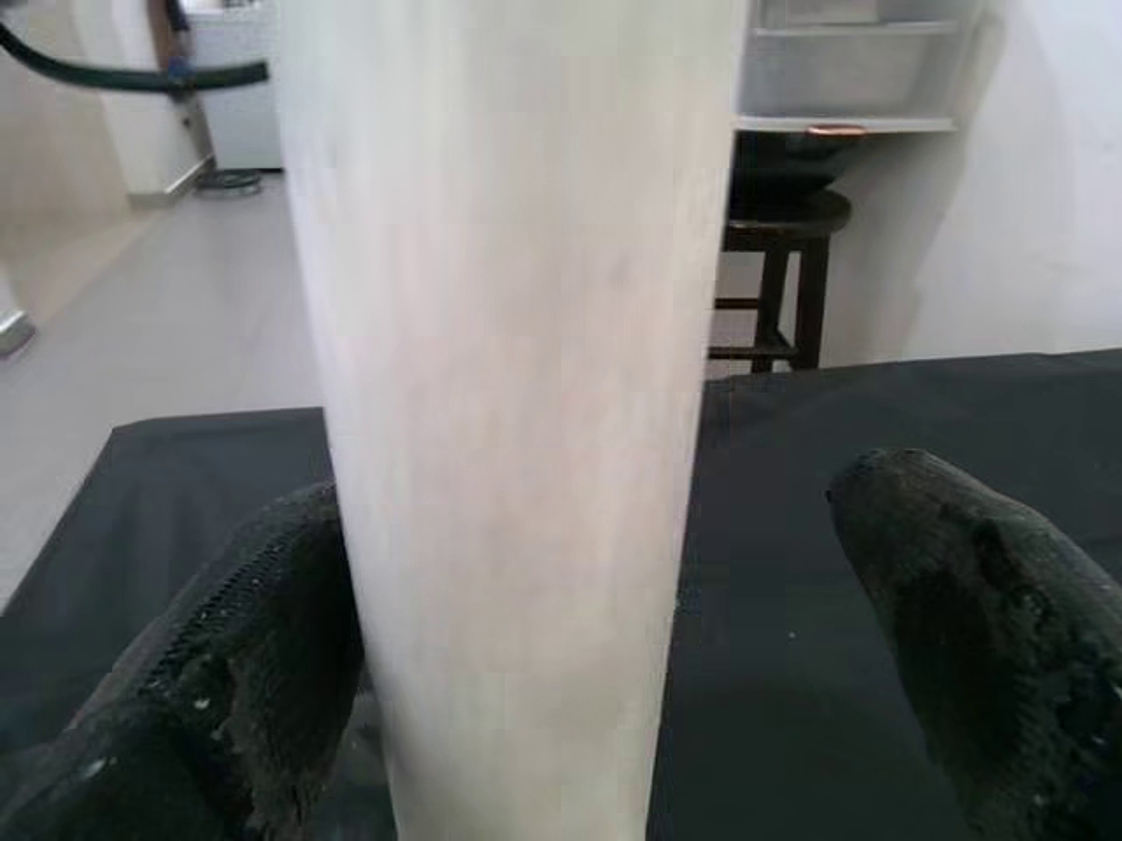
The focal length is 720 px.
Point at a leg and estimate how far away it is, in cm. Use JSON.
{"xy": [528, 440], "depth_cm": 5.5}
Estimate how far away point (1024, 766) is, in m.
0.060
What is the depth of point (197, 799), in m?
0.058
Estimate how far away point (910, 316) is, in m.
0.966
